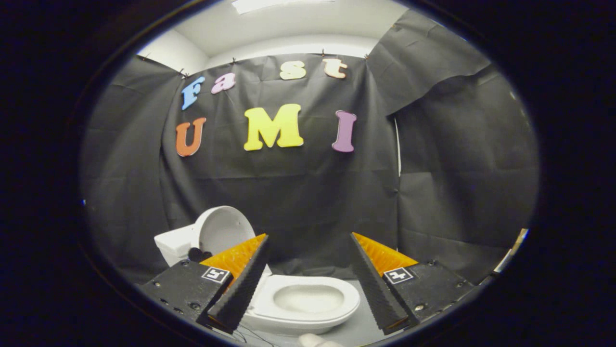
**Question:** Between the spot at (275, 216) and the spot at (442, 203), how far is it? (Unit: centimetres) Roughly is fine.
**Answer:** The distance of the spot at (442, 203) from the spot at (275, 216) is about 103 cm.

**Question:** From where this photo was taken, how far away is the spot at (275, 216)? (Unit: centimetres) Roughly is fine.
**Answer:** In camera coordinates, the spot at (275, 216) has a depth of 104 cm.

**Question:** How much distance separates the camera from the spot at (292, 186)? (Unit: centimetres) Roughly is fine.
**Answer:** The depth of the spot at (292, 186) is 103 cm.

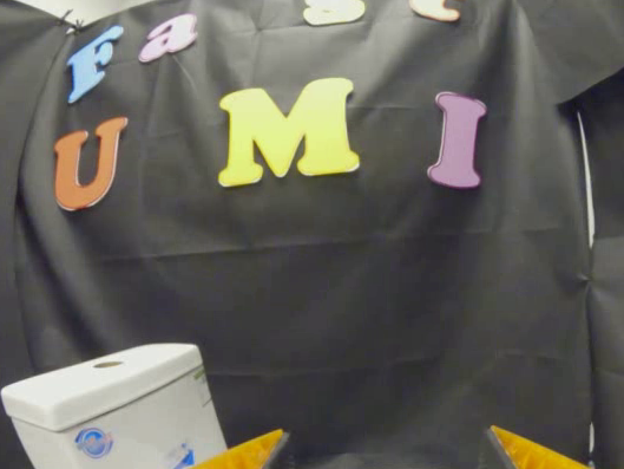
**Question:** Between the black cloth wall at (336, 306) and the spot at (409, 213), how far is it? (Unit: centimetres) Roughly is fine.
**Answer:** The distance of the spot at (409, 213) from the black cloth wall at (336, 306) is about 36 cm.

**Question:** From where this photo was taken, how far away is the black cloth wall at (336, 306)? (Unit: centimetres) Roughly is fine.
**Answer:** In camera coordinates, the black cloth wall at (336, 306) has a depth of 105 cm.

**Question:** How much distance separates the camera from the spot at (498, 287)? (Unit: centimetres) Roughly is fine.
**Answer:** The depth of the spot at (498, 287) is 98 cm.

